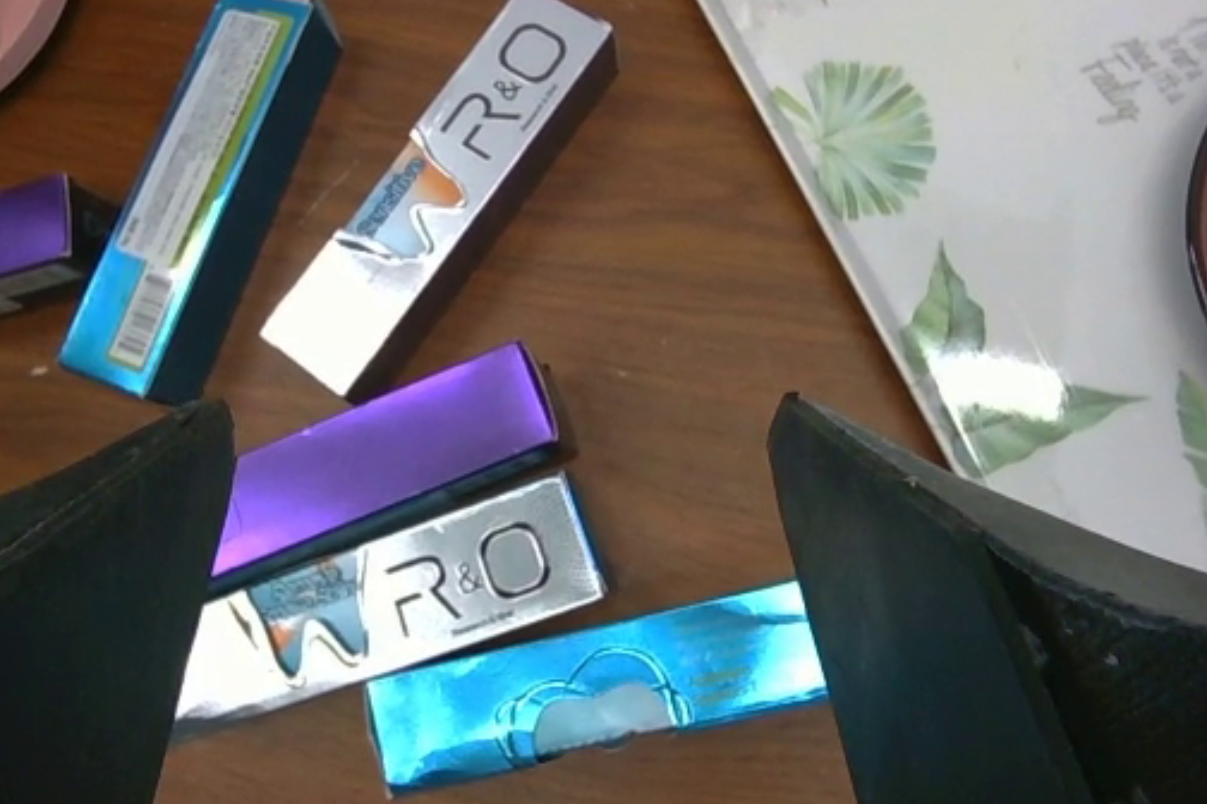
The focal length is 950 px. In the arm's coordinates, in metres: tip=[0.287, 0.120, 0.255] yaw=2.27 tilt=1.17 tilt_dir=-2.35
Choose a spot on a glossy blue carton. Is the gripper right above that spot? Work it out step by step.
Glossy blue carton: pixel (731, 659)
Spot straight below the gripper: (631, 513)
Error right in the picture: about 0.036 m
Error up in the picture: about -0.052 m
Picture right, in the arm's axes = (cos(yaw), sin(yaw)) = (cos(2.27), sin(2.27)) = (-0.644, 0.765)
Picture up, in the arm's axes = (-sin(yaw), cos(yaw)) = (-0.765, -0.644)
Move = error right * picture right + error up * picture up = 0.036 * (-0.644, 0.765) + (-0.052) * (-0.765, -0.644) = (0.017, 0.061) m
Goal = tip + move = (0.287, 0.120) + (0.017, 0.061) = (0.304, 0.181) m
Length of the move = sqrt(0.017^2 + 0.061^2) = 0.063 m
Lined up (within 0.02 m)? 0.063 >= 0.02, so no
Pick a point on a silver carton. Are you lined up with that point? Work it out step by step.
Silver carton: pixel (475, 575)
Spot straight below the gripper: (631, 513)
Error right in the picture: about -0.053 m
Error up in the picture: about -0.024 m
Picture right, in the arm's axes = (cos(yaw), sin(yaw)) = (cos(2.27), sin(2.27)) = (-0.644, 0.765)
Picture up, in the arm's axes = (-sin(yaw), cos(yaw)) = (-0.765, -0.644)
Move = error right * picture right + error up * picture up = -0.053 * (-0.644, 0.765) + (-0.024) * (-0.765, -0.644) = (0.052, -0.025) m
Goal = tip + move = (0.287, 0.120) + (0.052, -0.025) = (0.339, 0.095) m
Length of the move = sqrt(0.052^2 + (-0.025)^2) = 0.058 m
Lined up (within 0.02 m)? 0.058 >= 0.02, so no
